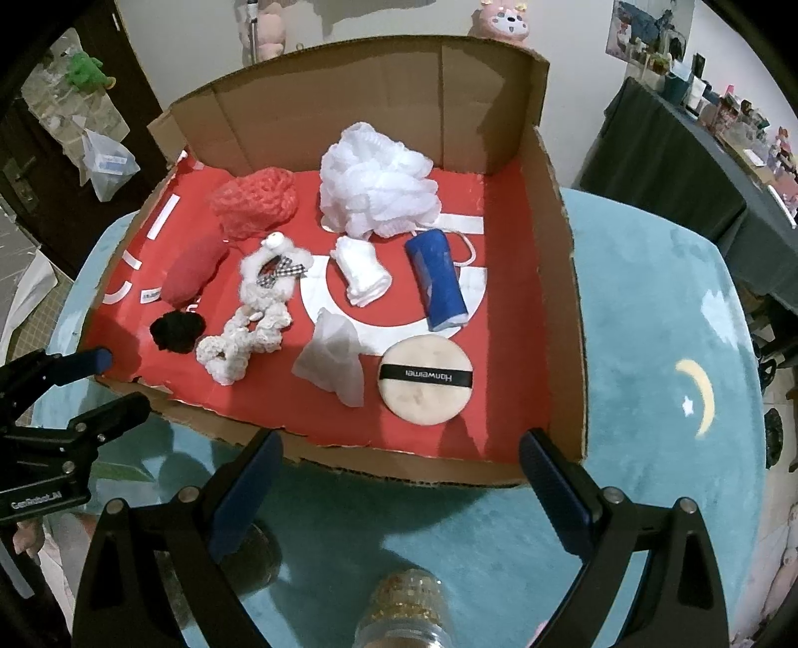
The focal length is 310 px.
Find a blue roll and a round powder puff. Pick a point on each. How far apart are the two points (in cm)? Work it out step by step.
Blue roll: pixel (428, 250), depth ≈ 20.0 cm
Round powder puff: pixel (436, 399), depth ≈ 16.6 cm
Gap across the image ≈ 9.4 cm
Depth gap = 20.0 - 16.6 = 3.4 cm
Straight-line distance = sqrt(gap across the image^2 + depth gap^2) = sqrt(9.4^2 + 3.4^2) = 10.0 cm
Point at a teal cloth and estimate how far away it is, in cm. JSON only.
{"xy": [647, 273], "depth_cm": 20.4}
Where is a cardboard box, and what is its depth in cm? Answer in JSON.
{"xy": [464, 102], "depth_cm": 18.5}
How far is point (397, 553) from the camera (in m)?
0.147
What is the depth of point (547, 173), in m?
0.149
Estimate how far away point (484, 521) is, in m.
0.150
